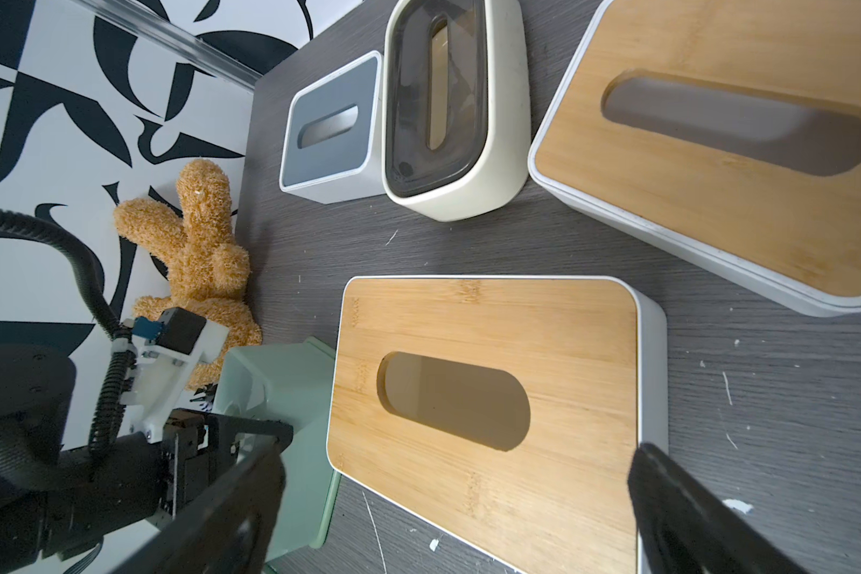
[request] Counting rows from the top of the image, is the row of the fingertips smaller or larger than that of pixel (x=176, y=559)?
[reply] smaller
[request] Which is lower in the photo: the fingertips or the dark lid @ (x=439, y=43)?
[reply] the fingertips
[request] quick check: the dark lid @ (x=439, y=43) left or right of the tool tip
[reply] left
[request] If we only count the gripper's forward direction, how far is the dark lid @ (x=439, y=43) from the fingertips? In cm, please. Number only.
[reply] 28
